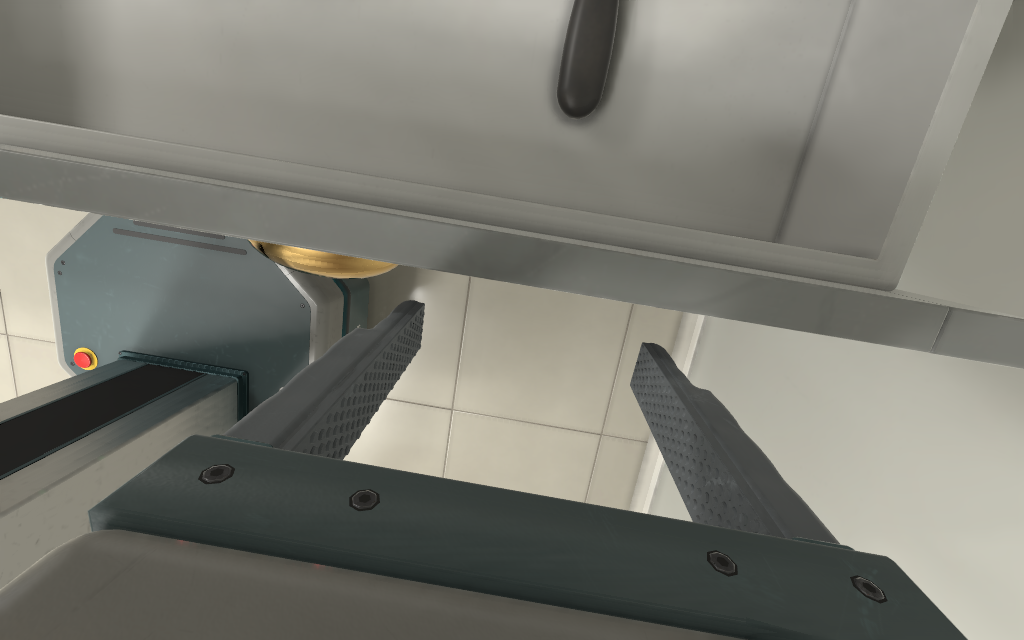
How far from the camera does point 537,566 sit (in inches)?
2.43

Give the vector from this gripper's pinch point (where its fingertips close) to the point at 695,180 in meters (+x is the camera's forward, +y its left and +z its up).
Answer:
(0.035, -0.097, 0.092)

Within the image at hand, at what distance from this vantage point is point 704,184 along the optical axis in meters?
0.243

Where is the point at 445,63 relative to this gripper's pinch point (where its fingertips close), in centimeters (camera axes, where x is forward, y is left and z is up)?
(2.5, 4.5, 15.4)

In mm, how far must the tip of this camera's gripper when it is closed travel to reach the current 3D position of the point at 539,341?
863

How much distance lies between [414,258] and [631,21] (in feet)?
0.597

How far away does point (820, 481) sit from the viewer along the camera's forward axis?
0.539m

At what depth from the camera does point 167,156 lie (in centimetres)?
17.8

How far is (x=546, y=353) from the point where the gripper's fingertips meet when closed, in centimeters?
87.3

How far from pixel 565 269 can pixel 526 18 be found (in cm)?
16.1

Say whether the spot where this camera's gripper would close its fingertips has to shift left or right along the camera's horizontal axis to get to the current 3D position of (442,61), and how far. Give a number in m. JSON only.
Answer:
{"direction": "left", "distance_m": 0.047}

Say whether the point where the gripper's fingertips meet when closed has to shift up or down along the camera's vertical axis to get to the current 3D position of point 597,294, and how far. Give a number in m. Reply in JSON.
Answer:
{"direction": "up", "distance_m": 0.021}

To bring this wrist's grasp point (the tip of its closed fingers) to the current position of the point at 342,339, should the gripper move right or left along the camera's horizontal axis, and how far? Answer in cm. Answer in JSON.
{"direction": "left", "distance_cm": 6.8}

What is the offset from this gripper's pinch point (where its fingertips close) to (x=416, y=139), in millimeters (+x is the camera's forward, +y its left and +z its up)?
(36, 64, 116)

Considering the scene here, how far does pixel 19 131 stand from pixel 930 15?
0.379 meters

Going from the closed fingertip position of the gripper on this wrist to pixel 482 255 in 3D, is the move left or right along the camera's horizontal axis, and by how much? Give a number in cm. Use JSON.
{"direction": "left", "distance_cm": 1.9}

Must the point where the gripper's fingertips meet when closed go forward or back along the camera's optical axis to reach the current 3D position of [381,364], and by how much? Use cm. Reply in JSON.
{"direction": "back", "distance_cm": 6.2}

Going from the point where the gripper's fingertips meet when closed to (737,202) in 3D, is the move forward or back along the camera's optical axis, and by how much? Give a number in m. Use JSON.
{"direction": "forward", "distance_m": 0.037}

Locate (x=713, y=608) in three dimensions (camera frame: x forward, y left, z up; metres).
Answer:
(0.060, -0.029, -0.041)

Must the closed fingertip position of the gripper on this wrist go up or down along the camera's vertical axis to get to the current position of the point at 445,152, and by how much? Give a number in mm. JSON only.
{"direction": "up", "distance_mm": 109}
